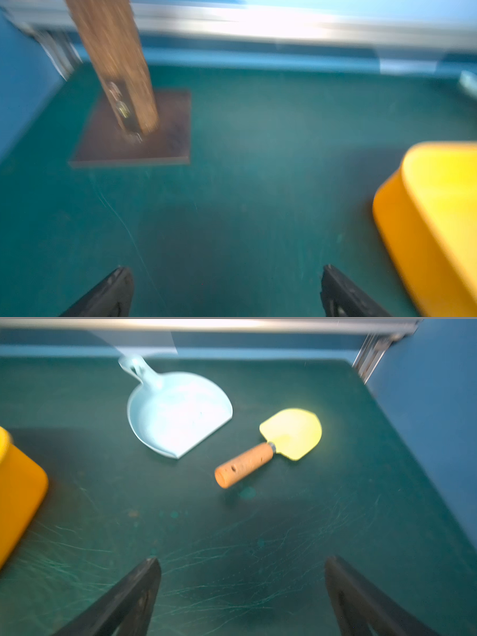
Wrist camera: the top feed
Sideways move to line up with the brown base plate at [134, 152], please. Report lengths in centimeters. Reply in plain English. The left/right displacement of the brown base plate at [134, 152] relative to the tool tip is 11.3 cm left.
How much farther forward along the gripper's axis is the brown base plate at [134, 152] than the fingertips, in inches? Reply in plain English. Along the tool axis, the brown base plate at [134, 152] sits beyond the tool tip by 5.8 in.
